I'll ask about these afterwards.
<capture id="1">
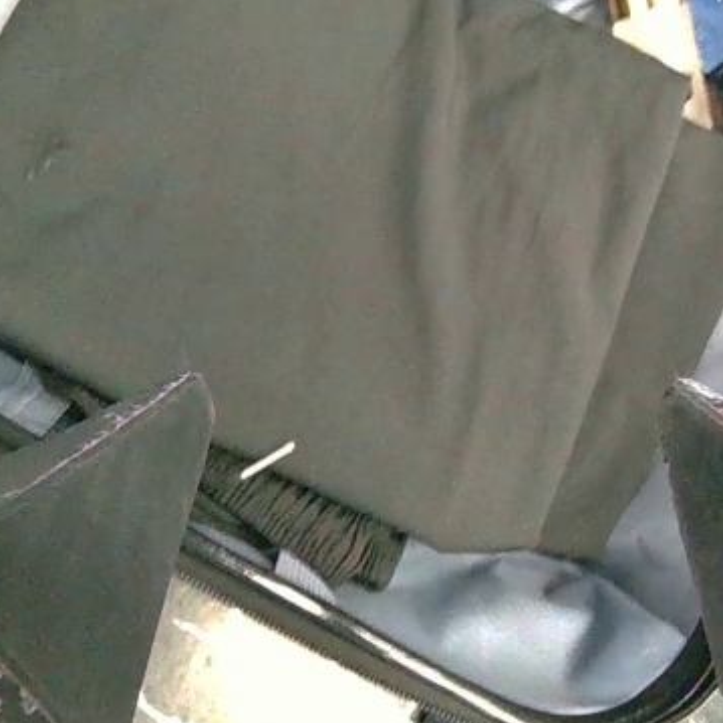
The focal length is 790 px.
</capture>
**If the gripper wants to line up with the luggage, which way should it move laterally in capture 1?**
Right.

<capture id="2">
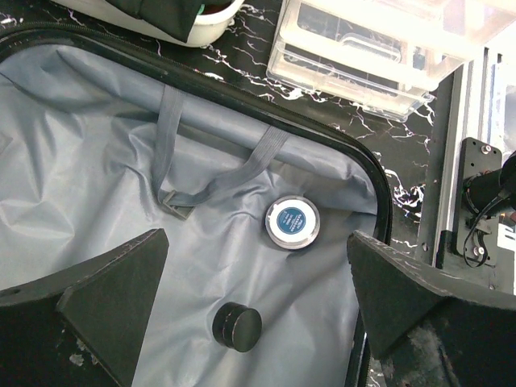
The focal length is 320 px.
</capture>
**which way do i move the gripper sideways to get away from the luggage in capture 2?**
Right.

